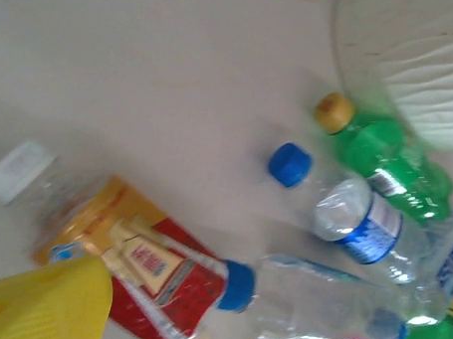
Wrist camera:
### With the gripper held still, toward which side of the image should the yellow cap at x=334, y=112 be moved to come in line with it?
Left

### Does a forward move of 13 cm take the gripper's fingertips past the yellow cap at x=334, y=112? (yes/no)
No

